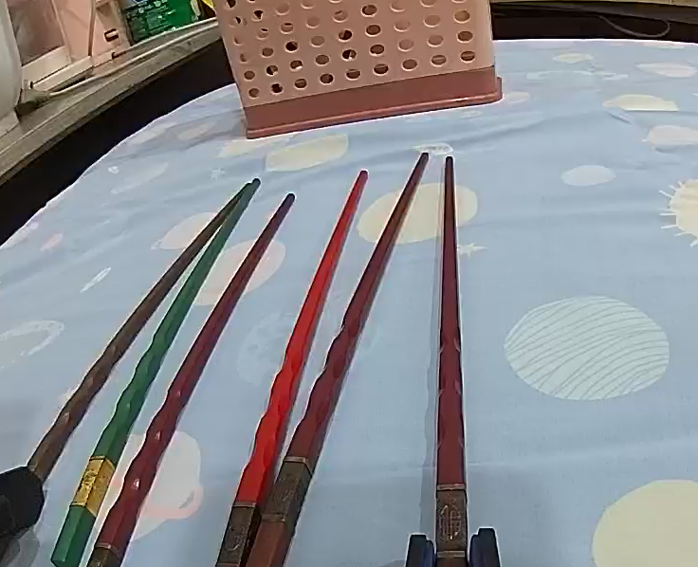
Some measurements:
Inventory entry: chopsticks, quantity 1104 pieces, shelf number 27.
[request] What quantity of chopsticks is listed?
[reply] The listed quantity is 1104 pieces.
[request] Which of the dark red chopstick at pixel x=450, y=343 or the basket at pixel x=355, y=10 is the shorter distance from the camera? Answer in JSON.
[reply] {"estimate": "dark red chopstick"}
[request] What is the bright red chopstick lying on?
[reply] The light blue patterned cloth.
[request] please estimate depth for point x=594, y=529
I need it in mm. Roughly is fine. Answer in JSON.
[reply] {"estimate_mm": 115}
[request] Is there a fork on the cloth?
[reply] No, there is no fork on the cloth.
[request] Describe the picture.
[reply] Several chopsticks in green, brown and shades of red lie on a light blue patterned cloth, with a pink perforated basket behind them.
